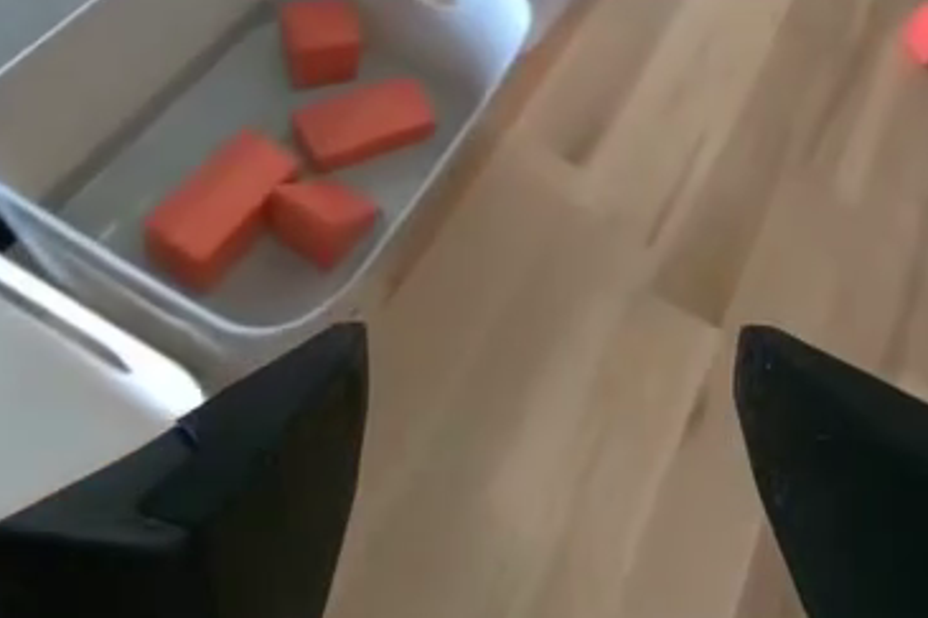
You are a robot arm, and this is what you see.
Moving the white bin at x=156, y=75 which way, left or right, would make it more off-centre in the picture?
=> left
Is the horizontal gap from the orange block at x=207, y=225 to the right edge bigger than half the image width?
=> yes
